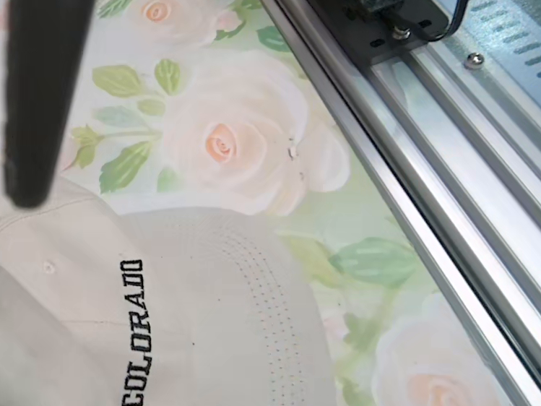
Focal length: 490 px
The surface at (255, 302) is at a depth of 337 mm.
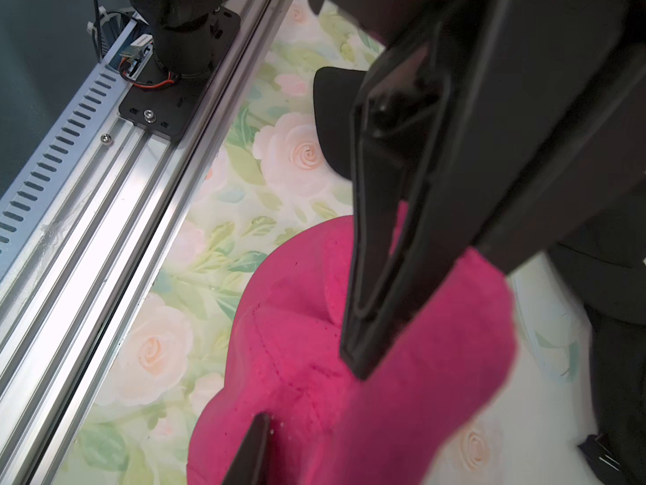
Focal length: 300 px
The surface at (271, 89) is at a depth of 389 mm.
